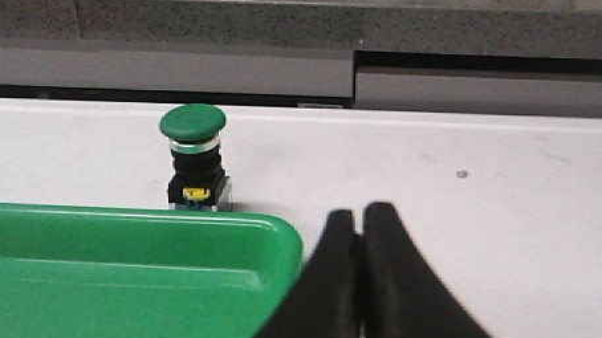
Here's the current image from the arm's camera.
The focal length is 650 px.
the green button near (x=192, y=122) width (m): 0.04
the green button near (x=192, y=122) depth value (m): 0.38
